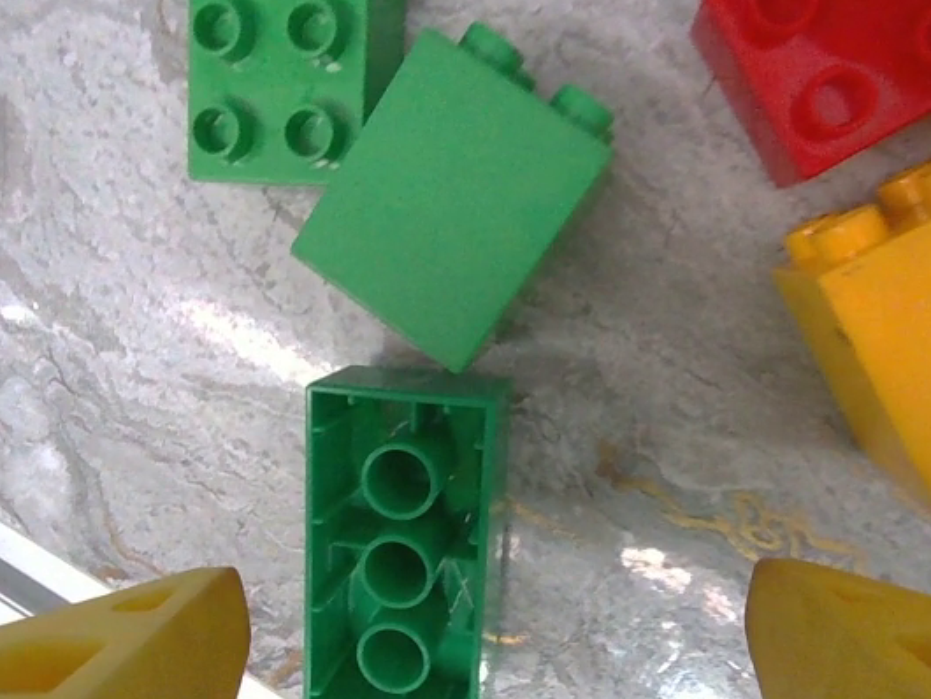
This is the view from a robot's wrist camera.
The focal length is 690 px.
<question>Nudge the tall green brick near <408, 443> a little rightward in the picture: are the small red plastic brick near <868, 20> and the tall green brick near <408, 443> then closer together or further apart? Format: JSON</question>
<answer>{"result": "closer together"}</answer>
<question>With image x growing to the right, if the target is the small red plastic brick near <868, 20> and the gripper is at the tall green brick near <408, 443>, is the error (target x minus gripper x) negative or positive? Format: JSON</question>
<answer>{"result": "positive"}</answer>
<question>If a scanner read this picture from top to bottom, which of the tall green brick near <408, 443> or the small red plastic brick near <868, 20> would get scanned last? Format: JSON</question>
<answer>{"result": "the tall green brick"}</answer>
